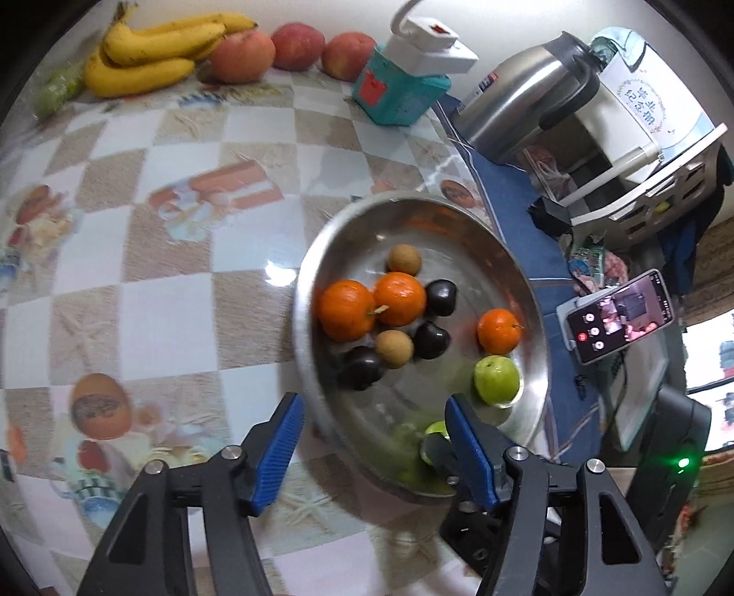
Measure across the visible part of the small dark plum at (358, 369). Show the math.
Actual span: about 2.5 cm
Opposite edges: (346, 352), (370, 385)
Span in pixels = sqrt((370 - 346)^2 + (385 - 352)^2) = 41 px
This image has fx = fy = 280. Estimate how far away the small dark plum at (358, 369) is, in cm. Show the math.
Distance = focal length * actual span / span in pixels = 280 * 2.5 / 41 = 17.1 cm
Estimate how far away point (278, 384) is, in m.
0.159
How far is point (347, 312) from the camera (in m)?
0.156
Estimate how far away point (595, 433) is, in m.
0.325
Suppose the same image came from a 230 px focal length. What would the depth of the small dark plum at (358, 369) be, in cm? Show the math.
Distance = focal length * actual span / span in pixels = 230 * 2.5 / 41 = 14.0 cm
